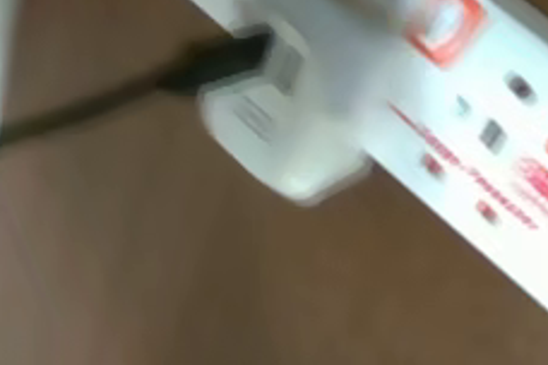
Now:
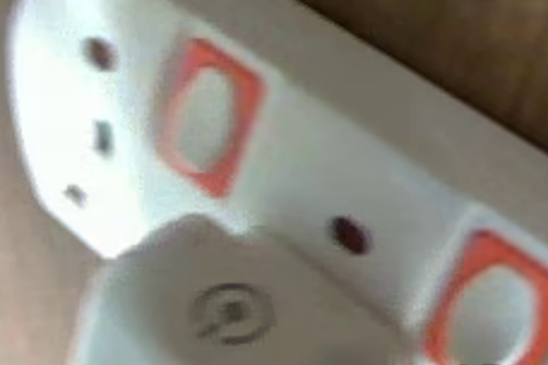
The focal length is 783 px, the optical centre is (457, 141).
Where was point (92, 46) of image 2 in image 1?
out of view
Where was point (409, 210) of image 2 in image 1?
out of view
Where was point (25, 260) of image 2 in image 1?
[71, 63]
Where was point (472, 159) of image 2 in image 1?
out of view
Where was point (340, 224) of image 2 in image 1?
out of view
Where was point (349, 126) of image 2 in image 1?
out of view
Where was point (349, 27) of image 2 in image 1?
out of view
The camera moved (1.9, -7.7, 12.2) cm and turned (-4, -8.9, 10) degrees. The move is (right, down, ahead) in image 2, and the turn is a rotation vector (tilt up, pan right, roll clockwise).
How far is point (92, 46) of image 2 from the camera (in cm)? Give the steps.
Same point in image 1: out of view, so can't triangulate
Estimated depth ≈ 13.0 cm
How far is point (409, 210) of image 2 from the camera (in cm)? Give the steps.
Same point in image 1: out of view, so can't triangulate
Estimated depth ≈ 10.5 cm
